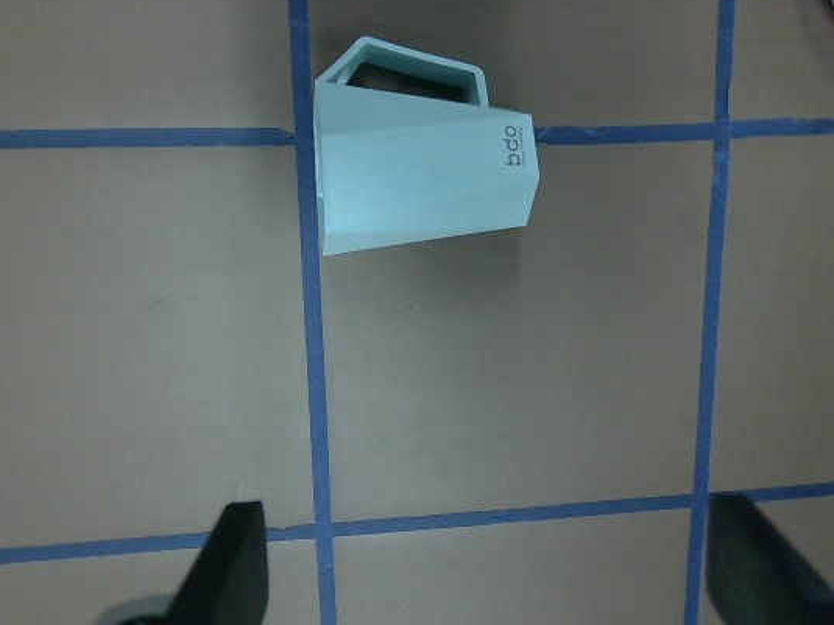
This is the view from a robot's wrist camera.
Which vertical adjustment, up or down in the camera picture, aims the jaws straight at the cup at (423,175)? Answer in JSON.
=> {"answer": "up"}
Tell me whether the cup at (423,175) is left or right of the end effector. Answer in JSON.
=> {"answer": "left"}
